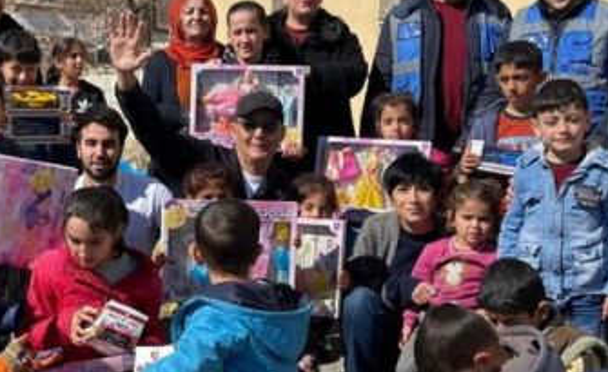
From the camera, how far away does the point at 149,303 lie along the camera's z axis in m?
3.79

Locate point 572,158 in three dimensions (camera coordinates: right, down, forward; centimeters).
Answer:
(120, -13, 417)

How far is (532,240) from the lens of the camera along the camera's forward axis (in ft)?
13.7

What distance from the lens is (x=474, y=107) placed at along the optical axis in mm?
5185

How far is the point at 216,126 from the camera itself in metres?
4.86

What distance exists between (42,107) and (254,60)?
1.22 meters

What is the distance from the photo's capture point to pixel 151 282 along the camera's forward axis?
3.81 meters

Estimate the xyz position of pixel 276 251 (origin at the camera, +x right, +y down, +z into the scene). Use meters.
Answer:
(-0.13, 0.29, 4.09)

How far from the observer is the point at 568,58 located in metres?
4.84

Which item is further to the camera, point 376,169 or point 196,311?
point 376,169

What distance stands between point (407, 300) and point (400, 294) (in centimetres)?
5

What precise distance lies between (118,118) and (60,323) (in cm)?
118

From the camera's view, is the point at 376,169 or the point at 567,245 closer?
the point at 567,245

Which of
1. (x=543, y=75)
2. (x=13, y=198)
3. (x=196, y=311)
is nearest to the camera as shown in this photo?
(x=196, y=311)

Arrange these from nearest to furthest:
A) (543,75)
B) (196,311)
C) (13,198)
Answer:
(196,311) → (13,198) → (543,75)

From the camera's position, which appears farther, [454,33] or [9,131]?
[454,33]

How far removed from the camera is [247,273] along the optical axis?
3.28m

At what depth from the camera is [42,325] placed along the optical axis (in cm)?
363

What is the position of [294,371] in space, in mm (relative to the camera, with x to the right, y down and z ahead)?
(-38, 658, 3253)

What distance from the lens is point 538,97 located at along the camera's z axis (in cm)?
419

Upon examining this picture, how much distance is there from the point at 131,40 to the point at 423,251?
1.75 m

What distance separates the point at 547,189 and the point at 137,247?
193 centimetres

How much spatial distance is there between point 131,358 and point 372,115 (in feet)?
7.18
